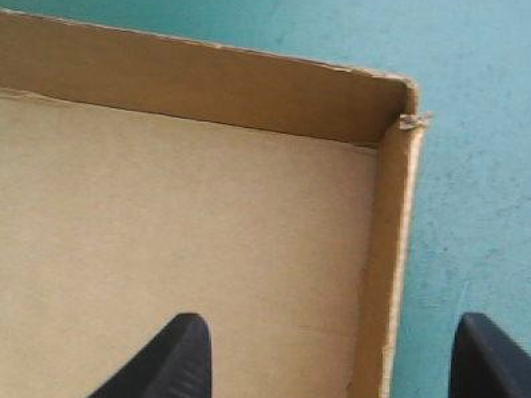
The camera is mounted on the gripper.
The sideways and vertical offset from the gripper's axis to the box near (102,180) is 11 centimeters left and 4 centimeters down.
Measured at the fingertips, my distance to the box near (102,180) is 23 centimeters.
